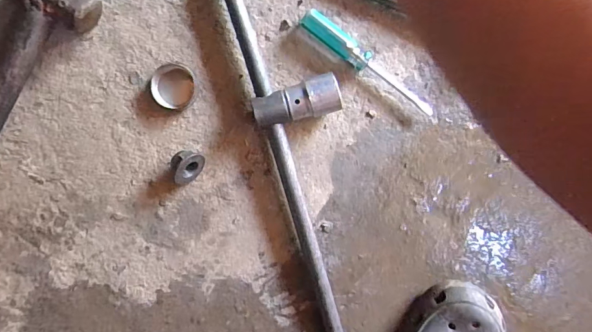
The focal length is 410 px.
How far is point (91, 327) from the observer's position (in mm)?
481

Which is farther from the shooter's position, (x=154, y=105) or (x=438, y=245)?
(x=438, y=245)

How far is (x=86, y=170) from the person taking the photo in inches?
18.10

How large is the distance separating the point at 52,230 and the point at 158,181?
0.438ft

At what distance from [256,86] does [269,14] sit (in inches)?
3.48

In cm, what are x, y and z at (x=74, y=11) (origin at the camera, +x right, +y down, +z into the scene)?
(-22.6, -15.8, 39.9)

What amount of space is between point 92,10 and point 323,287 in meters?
0.391

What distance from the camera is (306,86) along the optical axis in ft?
1.403

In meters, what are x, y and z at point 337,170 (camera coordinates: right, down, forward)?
(0.049, 0.005, 0.483)

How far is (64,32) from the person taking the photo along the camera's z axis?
434mm

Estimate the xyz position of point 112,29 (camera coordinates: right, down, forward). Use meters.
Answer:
(-0.205, -0.154, 0.441)

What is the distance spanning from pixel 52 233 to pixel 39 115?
0.446ft

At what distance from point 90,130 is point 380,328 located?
0.415 meters

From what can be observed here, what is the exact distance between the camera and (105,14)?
0.437m

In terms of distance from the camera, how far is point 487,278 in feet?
1.657

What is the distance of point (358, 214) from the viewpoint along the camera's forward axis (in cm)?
48.9

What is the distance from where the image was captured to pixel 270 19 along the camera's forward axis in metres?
0.454

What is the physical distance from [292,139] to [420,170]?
0.159 metres

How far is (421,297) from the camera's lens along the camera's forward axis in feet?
1.625

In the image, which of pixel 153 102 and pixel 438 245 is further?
pixel 438 245
